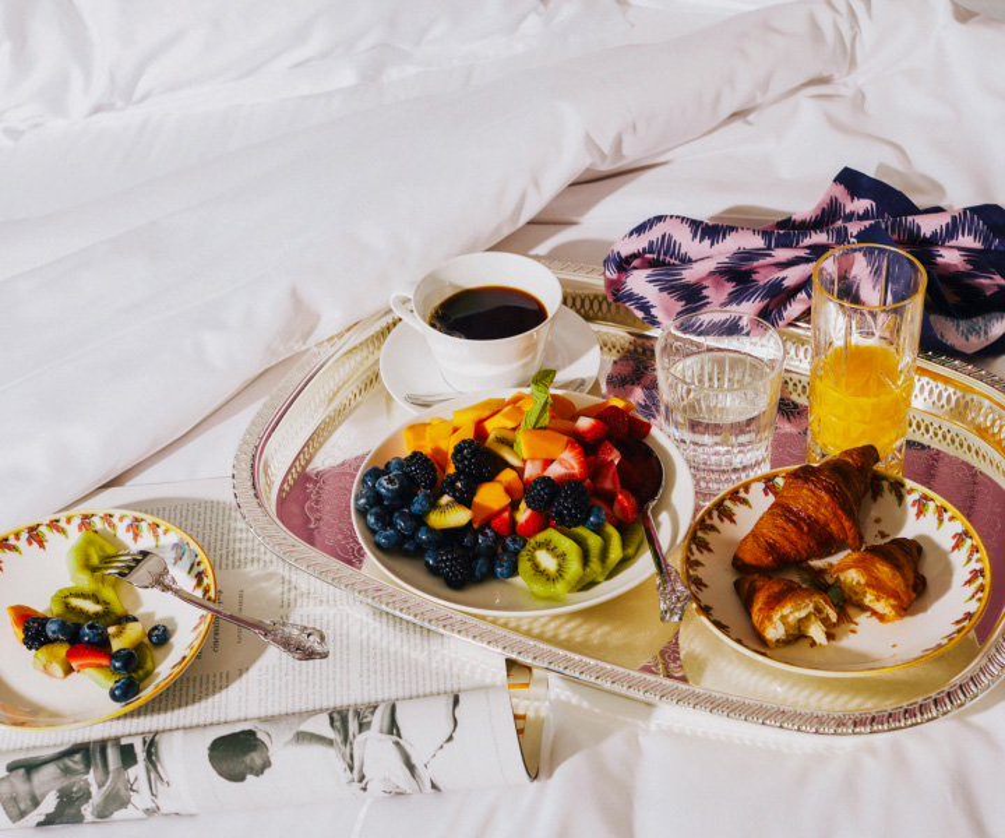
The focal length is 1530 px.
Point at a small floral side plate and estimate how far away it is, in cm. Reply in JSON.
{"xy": [854, 626], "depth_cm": 85.9}
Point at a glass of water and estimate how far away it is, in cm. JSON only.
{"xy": [720, 394], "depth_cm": 94.1}
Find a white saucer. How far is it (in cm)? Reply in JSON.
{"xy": [429, 379], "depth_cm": 107.6}
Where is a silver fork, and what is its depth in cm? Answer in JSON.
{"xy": [263, 629], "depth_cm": 90.6}
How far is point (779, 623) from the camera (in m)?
0.838
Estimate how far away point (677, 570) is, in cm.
89.3
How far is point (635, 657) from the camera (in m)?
0.891
